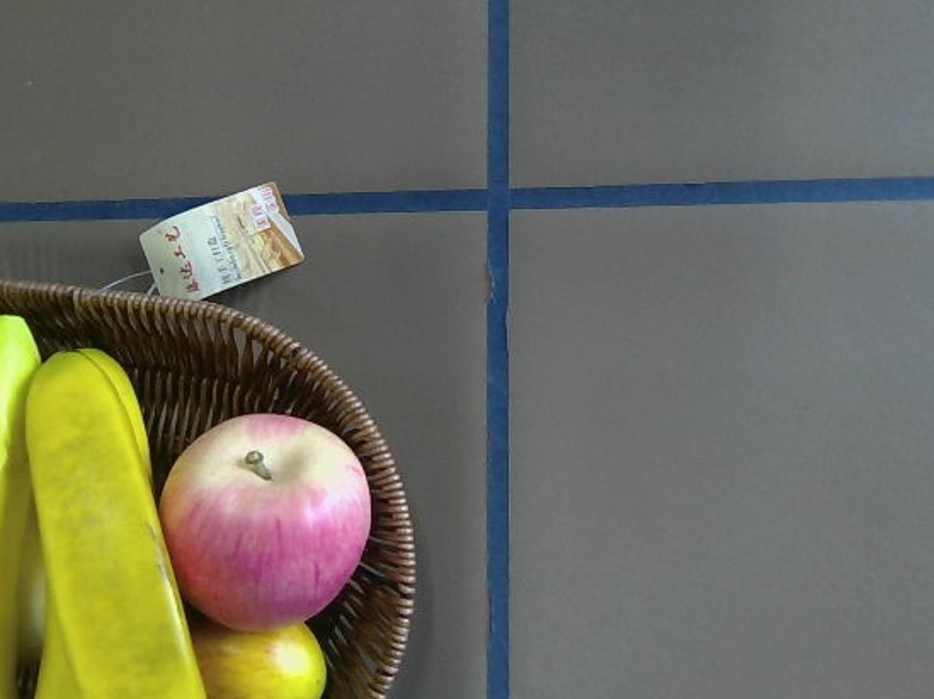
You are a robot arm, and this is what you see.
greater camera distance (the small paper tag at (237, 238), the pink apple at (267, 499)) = small paper tag
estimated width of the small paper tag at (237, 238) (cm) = 4.2
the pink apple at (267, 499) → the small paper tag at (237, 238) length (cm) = 14.0
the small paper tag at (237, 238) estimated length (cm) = 7.0
